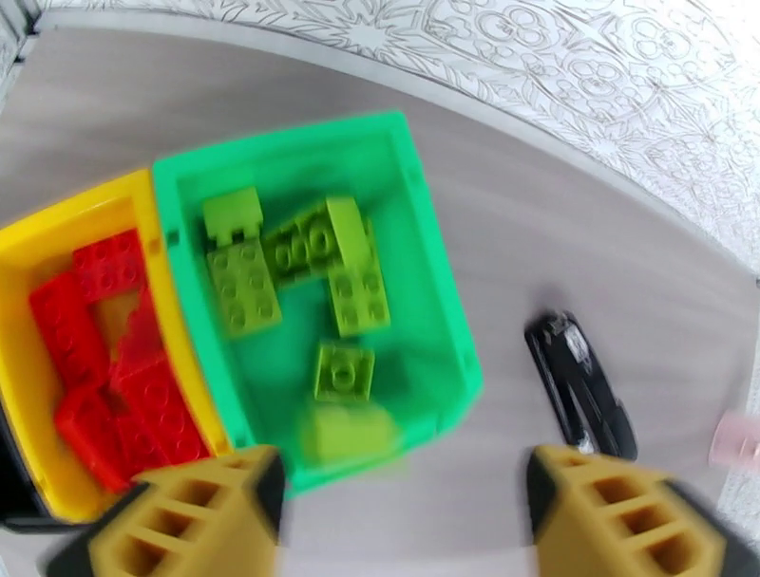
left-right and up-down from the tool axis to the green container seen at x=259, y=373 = 7.8 cm to the left, 6.5 cm down
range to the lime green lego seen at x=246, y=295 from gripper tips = 14.5 cm
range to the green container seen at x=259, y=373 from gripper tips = 15.5 cm
